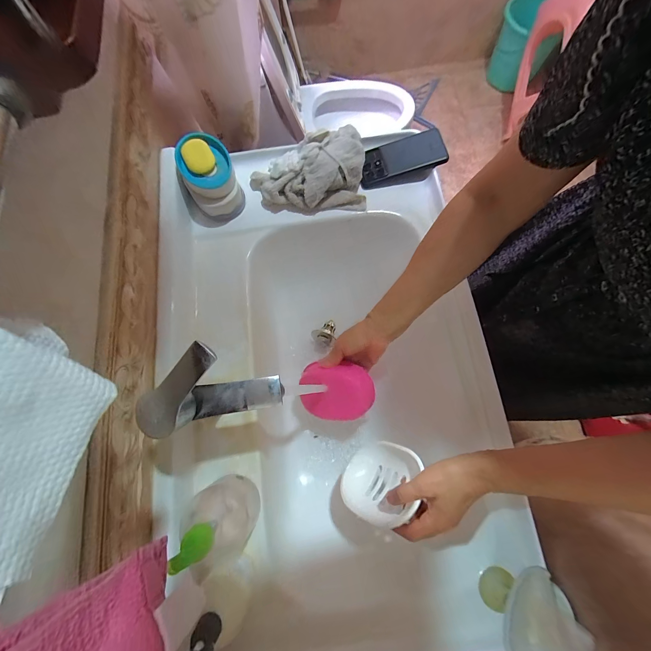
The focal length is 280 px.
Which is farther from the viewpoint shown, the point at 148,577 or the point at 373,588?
the point at 373,588

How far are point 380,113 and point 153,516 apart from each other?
153.4 centimetres

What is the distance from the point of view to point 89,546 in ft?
0.894

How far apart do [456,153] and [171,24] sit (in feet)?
5.687

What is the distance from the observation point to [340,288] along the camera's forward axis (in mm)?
585

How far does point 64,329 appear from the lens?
11.87 inches

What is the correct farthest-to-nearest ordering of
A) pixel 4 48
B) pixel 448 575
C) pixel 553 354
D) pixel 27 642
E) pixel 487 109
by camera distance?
pixel 487 109 → pixel 553 354 → pixel 448 575 → pixel 4 48 → pixel 27 642

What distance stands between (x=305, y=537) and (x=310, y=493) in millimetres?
65

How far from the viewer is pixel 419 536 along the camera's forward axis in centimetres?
34.7

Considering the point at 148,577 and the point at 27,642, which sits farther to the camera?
the point at 148,577

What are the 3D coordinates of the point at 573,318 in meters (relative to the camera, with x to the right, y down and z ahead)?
(0.351, -0.010, 0.395)

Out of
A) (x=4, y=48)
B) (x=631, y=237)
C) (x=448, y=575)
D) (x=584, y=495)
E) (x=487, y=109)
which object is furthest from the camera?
(x=487, y=109)

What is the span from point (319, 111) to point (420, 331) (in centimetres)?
126.9

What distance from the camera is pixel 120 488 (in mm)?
317

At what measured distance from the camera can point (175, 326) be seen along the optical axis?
0.526m

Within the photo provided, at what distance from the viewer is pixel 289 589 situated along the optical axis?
40.1cm

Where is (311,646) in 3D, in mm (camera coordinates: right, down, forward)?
(-18, 415, 361)

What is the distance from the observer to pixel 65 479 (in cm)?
14.0

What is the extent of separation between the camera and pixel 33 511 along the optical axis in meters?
0.125

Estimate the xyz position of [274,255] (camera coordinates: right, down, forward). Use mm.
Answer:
(-97, -133, 533)

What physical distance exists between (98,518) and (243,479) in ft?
0.545

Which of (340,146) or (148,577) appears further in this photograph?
(340,146)

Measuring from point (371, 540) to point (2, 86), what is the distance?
0.604 meters
